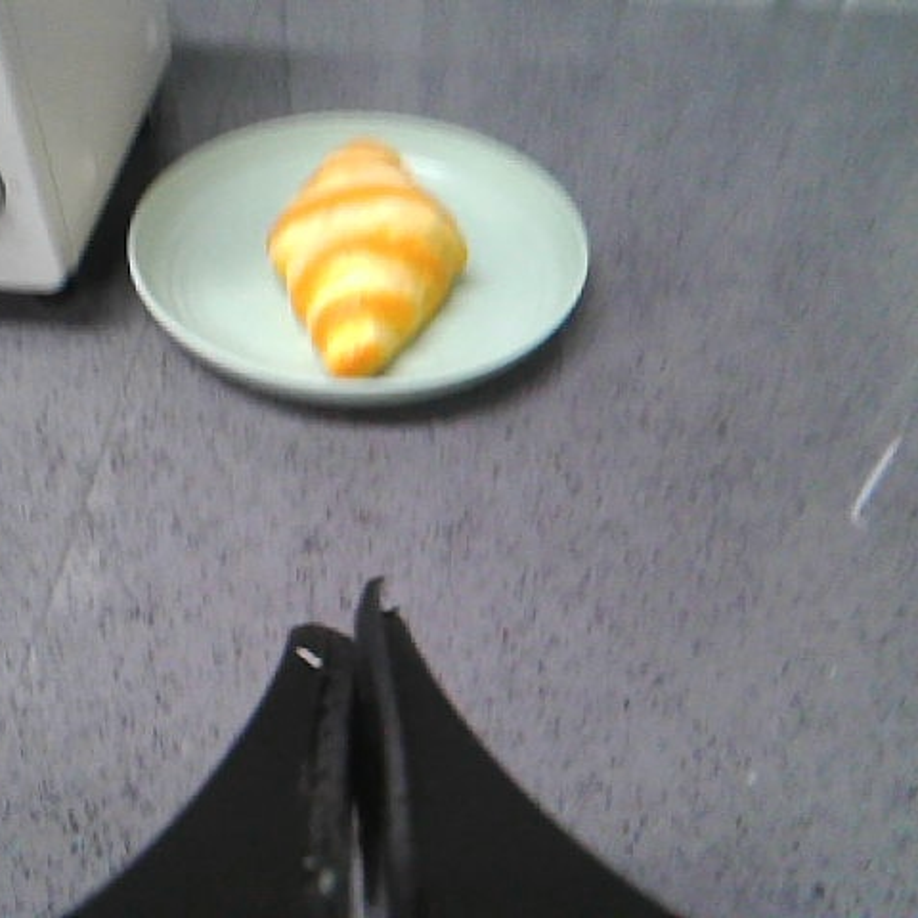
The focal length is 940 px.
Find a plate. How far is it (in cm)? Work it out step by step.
Pixel: (209, 285)
Edges: (131, 259), (586, 259)
Span in the image = 586 - 131 = 455 px
Real span ≈ 19.0 cm
Distance = focal length × real span / span in the image = 940 × 19.0 / 455 = 39.3 cm
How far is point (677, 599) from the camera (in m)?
0.32
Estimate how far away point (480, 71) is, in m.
0.57
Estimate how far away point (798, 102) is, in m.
0.54
